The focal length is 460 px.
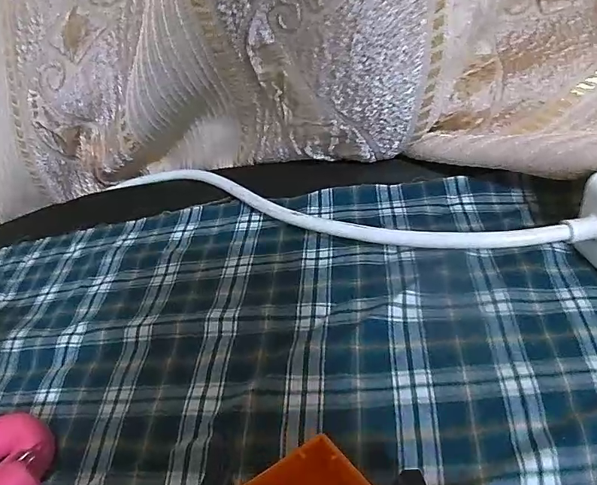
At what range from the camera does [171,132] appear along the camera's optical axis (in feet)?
0.908

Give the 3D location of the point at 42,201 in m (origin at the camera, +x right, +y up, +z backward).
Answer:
(-0.194, 0.042, -0.320)

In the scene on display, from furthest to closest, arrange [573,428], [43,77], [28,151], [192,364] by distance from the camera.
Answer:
[28,151]
[43,77]
[192,364]
[573,428]

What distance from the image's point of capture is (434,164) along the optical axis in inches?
10.26

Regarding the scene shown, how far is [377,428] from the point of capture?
5.46 inches

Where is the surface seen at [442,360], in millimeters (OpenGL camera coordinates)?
(52, -41, -158)

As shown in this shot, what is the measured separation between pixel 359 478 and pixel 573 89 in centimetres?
22.8

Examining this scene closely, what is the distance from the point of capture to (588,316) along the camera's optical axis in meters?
0.164

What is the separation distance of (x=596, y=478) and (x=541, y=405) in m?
0.032

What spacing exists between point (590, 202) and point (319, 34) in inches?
5.42

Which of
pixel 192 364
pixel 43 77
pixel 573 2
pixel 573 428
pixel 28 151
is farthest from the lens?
pixel 28 151

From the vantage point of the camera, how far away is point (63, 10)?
0.227 m

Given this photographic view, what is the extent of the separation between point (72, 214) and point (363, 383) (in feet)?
0.811

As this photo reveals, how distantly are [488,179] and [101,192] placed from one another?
256mm

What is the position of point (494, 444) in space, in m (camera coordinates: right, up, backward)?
(0.062, -0.061, -0.126)

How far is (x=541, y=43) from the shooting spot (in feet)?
0.739

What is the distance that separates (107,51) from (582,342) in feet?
0.929

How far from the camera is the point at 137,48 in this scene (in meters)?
0.230

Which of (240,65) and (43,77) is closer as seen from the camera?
(240,65)

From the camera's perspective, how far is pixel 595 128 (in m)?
0.190

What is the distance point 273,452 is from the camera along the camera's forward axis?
0.451 ft

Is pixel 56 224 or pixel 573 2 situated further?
pixel 56 224
